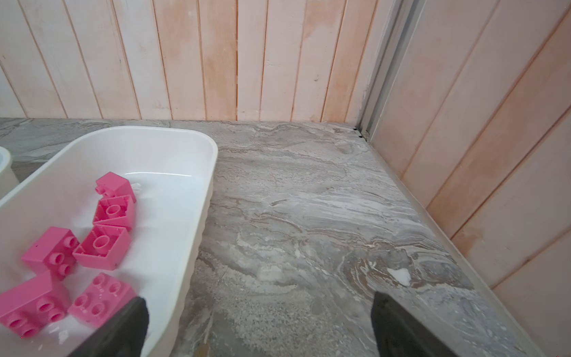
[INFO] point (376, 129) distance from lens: 52 cm.
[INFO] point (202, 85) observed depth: 44 cm.
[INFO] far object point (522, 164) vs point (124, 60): Point (124, 60).
